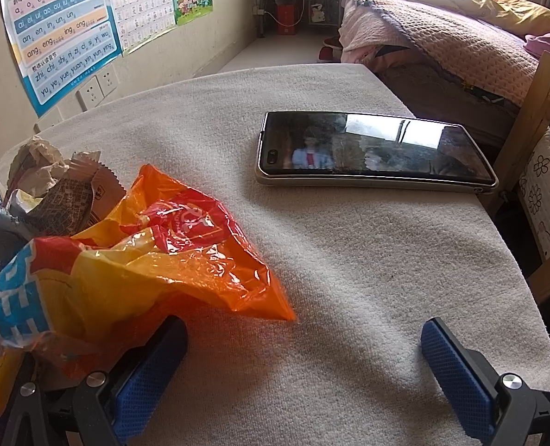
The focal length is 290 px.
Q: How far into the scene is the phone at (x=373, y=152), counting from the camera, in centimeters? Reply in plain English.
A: The camera is 16.6 cm from the phone at (x=373, y=152).
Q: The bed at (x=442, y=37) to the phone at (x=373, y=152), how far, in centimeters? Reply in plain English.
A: 29.1 cm or so.
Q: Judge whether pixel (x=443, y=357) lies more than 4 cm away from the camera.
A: yes
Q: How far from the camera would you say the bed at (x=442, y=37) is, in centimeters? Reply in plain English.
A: Roughly 27.8 cm from the viewpoint.
